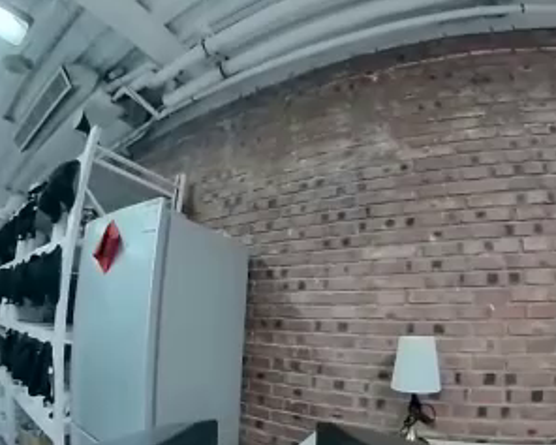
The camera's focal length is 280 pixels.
Question: Checking: how far is the surface at (151, 410) from my camera right now?
(a) 45 centimetres (b) 26 centimetres (c) 77 centimetres (d) 132 centimetres
Answer: (c)

Question: Which is at less depth: the surface at (271, 291) or the surface at (96, 68)?
(a) the surface at (271, 291) (b) the surface at (96, 68)
Answer: (a)

Question: How far is the surface at (113, 301) from where the picture was taken?
(a) 47 centimetres (b) 67 centimetres (c) 32 centimetres (d) 97 centimetres
Answer: (d)

